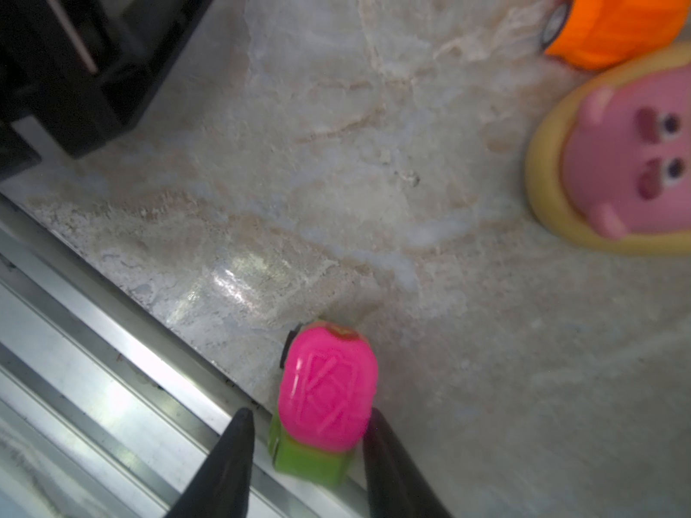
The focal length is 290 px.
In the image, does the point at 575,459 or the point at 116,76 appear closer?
the point at 116,76

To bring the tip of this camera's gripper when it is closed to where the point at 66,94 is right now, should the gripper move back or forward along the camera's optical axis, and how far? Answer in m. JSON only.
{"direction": "back", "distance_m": 0.039}

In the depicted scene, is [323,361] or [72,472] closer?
[323,361]

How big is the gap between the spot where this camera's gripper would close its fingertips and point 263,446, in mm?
31

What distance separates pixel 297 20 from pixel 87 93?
2.90 inches

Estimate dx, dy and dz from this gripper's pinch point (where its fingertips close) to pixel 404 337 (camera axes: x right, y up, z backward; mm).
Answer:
(34, 24, -16)

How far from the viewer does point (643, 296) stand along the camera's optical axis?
11.1 centimetres

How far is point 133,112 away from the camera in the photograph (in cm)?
6.8

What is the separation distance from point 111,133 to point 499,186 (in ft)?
0.386

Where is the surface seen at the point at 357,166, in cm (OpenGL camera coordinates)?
(0.3, 3.1, -10.4)

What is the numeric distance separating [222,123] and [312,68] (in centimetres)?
3.7

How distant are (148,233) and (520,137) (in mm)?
137

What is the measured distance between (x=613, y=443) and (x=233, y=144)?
6.55 inches

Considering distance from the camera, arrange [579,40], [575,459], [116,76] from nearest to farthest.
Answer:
[116,76] < [579,40] < [575,459]

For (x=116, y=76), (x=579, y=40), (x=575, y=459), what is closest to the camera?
(x=116, y=76)

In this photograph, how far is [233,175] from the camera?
0.338ft

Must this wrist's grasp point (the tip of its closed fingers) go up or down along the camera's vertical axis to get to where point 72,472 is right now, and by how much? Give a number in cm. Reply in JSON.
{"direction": "down", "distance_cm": 3.2}

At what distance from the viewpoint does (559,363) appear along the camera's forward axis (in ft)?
0.366

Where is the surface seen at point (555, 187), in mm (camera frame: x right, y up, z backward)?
(60, 19, -93)

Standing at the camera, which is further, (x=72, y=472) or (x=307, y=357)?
(x=72, y=472)

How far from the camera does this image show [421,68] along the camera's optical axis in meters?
0.103

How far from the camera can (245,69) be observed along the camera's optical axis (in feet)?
0.330

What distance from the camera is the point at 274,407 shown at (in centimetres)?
10.9

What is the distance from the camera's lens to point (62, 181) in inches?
3.95

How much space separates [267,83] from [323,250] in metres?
0.060

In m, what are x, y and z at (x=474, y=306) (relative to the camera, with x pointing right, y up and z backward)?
(0.044, -0.016, -0.109)

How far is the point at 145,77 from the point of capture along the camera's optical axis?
0.224ft
